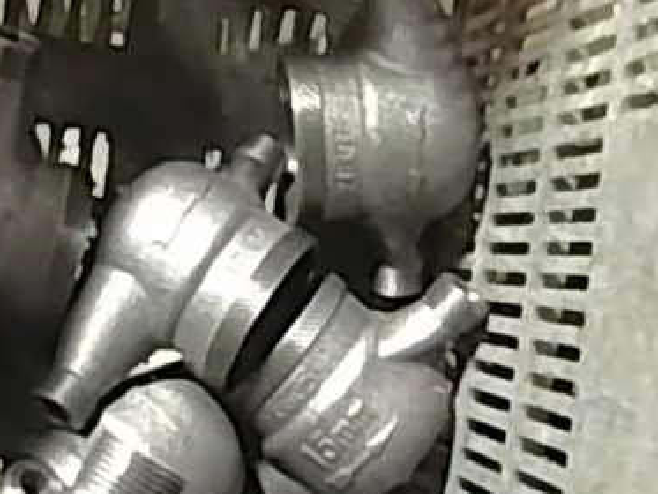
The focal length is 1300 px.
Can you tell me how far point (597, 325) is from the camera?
1.534 feet

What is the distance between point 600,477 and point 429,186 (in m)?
0.16

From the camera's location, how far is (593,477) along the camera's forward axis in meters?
0.46

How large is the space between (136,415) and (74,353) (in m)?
0.04

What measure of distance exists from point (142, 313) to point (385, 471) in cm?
12.2

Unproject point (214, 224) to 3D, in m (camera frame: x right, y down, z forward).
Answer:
(-0.048, -0.009, 0.535)

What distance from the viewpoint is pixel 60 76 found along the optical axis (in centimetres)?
59.9

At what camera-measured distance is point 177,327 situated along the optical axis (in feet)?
1.76

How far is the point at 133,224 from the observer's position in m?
0.53

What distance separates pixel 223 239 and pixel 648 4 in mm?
189

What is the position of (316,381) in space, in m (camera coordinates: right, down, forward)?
(-0.006, 0.056, 0.545)

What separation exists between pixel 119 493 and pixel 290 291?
23.5 cm

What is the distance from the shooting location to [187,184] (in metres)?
0.54

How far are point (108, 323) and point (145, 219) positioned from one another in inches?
1.79

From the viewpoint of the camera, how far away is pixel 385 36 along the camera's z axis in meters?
0.56

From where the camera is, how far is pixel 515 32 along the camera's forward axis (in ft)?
1.93

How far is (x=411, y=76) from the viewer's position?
557 millimetres

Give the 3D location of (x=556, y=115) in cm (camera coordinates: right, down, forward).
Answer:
(9.0, -5.3, 52.7)
